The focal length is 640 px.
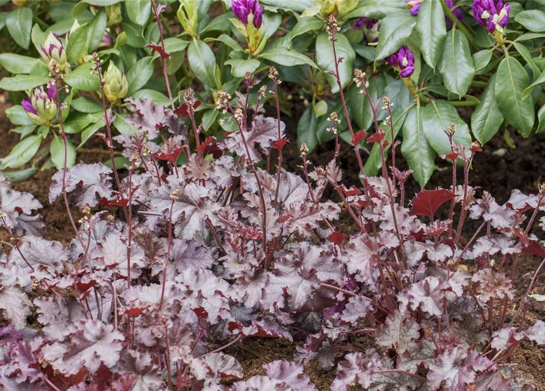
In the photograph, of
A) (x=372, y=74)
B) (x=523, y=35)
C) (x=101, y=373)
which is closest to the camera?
(x=101, y=373)

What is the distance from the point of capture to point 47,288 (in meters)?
1.66

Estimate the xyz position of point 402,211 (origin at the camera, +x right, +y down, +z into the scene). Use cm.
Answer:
(36, 4, 175)

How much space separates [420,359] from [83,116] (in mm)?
1628

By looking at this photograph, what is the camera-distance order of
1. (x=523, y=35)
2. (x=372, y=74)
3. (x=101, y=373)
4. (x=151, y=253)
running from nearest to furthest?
(x=101, y=373) → (x=151, y=253) → (x=523, y=35) → (x=372, y=74)

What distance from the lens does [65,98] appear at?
2.50 meters

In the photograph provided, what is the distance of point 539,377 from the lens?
183 centimetres

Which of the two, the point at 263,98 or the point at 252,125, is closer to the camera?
the point at 252,125

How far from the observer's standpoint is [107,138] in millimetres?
1924

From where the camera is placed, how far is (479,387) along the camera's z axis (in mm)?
1577

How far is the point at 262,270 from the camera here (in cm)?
177

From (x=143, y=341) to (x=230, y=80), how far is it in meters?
1.33

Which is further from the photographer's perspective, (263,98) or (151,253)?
(263,98)

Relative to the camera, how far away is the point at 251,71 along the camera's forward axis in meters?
2.31

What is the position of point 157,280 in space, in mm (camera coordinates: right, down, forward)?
(-360, 266, 1995)

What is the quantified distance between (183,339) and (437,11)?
4.67 feet

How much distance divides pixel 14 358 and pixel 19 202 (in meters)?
0.65

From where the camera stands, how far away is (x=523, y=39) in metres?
2.20

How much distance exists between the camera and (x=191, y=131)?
2.77 m

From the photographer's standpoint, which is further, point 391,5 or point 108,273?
point 391,5

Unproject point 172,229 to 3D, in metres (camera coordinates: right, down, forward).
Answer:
(-0.31, 0.11, 2.01)

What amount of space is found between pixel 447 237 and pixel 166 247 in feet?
2.60

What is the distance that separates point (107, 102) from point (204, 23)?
1.71ft
